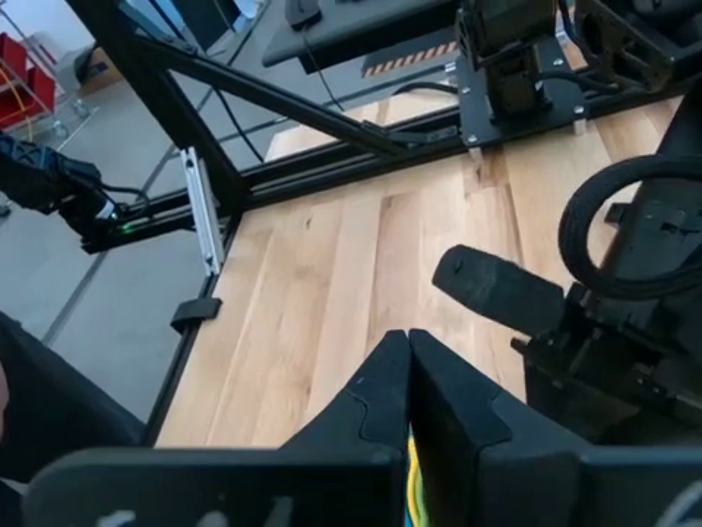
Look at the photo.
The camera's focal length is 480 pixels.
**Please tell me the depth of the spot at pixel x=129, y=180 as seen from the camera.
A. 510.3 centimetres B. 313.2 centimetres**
B

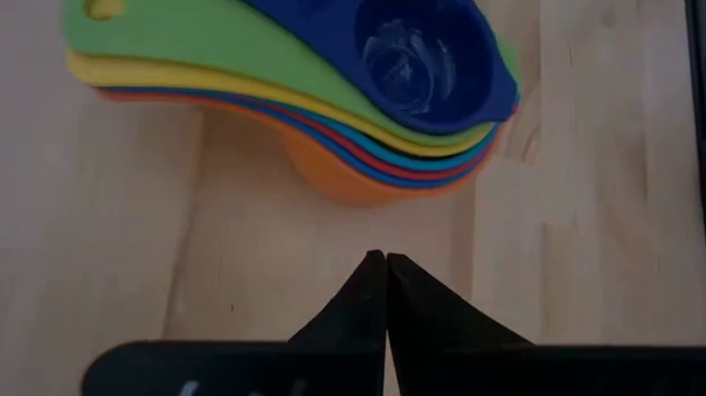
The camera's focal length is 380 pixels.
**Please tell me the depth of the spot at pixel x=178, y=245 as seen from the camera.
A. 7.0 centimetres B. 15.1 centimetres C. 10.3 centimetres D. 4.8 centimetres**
B

